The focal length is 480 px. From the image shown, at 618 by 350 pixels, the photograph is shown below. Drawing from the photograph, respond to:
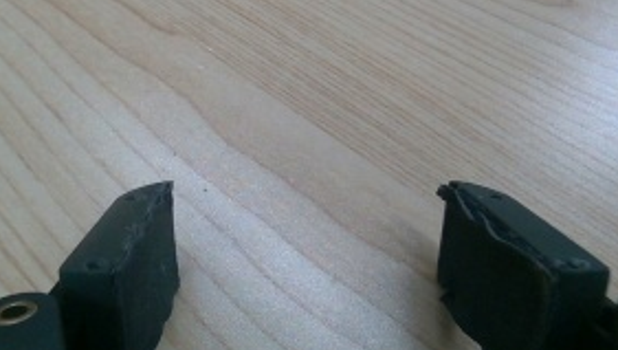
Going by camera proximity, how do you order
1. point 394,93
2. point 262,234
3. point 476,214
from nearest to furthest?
point 476,214
point 262,234
point 394,93

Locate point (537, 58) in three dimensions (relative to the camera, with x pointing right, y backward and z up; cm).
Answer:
(6.8, -14.9, 3.5)

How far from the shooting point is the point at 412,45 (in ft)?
0.488

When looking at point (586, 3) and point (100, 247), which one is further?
point (586, 3)

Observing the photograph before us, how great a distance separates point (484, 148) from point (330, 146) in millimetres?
40

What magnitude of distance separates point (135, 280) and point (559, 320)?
5.9cm

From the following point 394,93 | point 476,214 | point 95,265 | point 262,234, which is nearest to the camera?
point 95,265

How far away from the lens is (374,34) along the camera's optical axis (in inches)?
5.93

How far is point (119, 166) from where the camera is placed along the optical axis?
11.9 cm

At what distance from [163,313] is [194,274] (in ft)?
0.059

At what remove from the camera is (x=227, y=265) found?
10.7cm

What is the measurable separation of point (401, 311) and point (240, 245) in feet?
0.126

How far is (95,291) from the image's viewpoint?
61 millimetres

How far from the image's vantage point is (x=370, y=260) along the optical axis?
4.34 inches

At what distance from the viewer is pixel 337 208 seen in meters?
0.117

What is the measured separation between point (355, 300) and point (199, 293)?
3.4 cm

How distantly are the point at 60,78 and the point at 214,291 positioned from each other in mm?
80

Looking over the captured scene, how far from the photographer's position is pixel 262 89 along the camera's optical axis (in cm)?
13.6

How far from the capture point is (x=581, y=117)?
137mm

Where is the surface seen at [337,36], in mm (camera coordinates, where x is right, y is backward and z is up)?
(8, -149, 42)

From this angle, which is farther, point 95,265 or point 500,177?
point 500,177

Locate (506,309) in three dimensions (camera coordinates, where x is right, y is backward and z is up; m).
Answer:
(0.030, -0.075, -0.020)

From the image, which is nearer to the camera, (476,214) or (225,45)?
(476,214)
